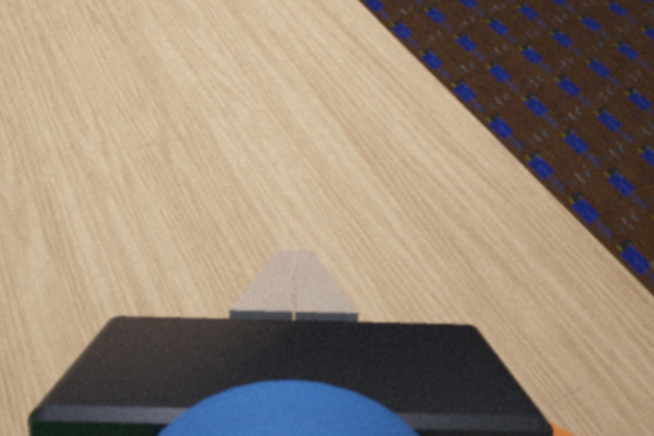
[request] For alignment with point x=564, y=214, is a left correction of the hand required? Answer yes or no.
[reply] No.
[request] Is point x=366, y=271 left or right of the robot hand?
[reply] right
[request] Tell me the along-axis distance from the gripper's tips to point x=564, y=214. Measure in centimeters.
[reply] 14.8
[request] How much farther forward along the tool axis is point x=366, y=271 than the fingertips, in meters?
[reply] 0.114
